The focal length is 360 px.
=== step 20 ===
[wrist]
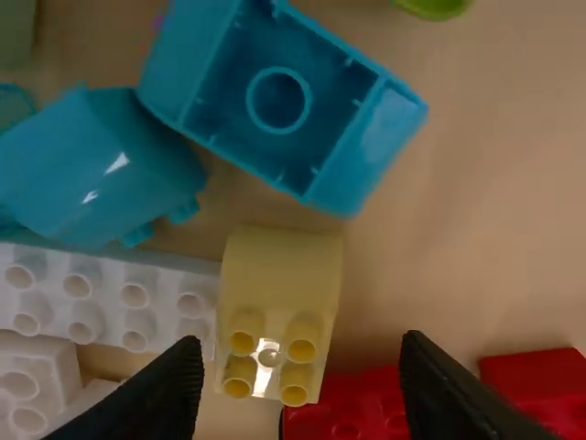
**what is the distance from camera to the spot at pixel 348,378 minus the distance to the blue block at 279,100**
Approximately 0.045 m

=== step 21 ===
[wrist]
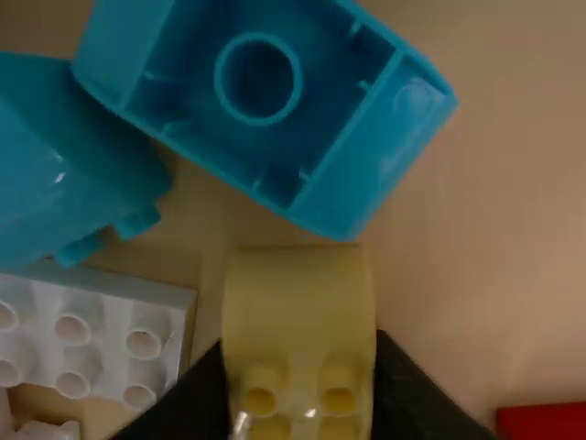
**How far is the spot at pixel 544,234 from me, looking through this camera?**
Approximately 0.085 m

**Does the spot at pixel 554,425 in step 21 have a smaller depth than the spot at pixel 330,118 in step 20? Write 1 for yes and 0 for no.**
0

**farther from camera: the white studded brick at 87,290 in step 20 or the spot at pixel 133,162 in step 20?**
The white studded brick at 87,290 in step 20

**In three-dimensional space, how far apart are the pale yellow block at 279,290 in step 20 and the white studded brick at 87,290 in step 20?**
Approximately 0.057 m

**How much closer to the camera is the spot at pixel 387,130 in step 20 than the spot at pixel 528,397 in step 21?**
0.028 m

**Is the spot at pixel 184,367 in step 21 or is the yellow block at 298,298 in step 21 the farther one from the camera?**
The spot at pixel 184,367 in step 21

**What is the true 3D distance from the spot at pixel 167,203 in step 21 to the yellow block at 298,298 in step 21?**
Approximately 0.039 m

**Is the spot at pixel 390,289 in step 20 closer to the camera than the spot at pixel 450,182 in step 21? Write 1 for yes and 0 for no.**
0

